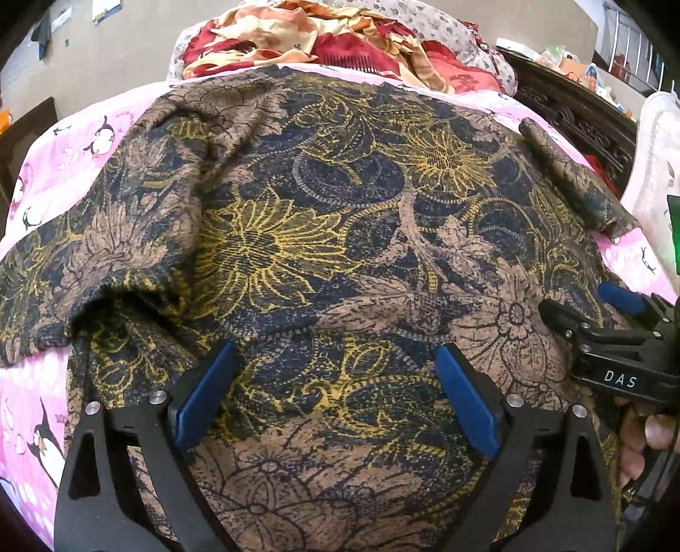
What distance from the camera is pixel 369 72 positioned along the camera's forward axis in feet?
1.67

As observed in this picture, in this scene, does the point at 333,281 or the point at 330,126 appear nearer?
the point at 333,281

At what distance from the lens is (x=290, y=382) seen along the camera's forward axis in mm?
94

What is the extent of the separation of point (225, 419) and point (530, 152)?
35.6 centimetres

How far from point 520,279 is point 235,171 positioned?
0.20 m

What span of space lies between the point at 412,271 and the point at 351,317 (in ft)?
0.14

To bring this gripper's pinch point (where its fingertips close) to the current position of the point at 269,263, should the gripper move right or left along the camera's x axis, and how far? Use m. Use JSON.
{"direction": "left", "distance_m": 0.033}

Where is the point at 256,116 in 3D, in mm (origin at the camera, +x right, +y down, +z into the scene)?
(-64, -128, 172)

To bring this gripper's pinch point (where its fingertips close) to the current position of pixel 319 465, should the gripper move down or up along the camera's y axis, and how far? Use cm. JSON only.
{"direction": "down", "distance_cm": 3.2}

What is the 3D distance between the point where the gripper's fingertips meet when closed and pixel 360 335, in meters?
0.03

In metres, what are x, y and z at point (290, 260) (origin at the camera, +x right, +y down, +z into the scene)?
(-0.023, -0.008, 0.128)

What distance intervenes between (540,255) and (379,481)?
18.1 cm

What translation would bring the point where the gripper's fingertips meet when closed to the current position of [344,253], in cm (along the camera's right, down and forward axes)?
(0.4, -4.7, 0.2)

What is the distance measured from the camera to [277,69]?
199 millimetres

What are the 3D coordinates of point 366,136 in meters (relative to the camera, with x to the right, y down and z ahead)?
(0.022, -0.107, 0.179)

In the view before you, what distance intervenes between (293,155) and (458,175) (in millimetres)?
124

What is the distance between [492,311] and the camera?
0.12 m

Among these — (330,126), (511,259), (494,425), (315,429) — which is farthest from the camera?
(330,126)

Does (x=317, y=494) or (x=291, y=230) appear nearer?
(x=317, y=494)

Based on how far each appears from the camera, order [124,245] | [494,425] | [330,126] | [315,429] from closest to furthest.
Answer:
[494,425] → [315,429] → [124,245] → [330,126]

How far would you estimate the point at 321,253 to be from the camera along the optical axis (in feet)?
0.43

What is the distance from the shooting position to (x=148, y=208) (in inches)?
4.48

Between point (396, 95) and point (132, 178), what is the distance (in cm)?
24.2

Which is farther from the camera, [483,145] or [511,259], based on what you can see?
[483,145]

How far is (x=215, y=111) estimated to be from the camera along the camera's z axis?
0.539 feet

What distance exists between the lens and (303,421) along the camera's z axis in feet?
0.28

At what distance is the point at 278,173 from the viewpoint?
0.520 ft
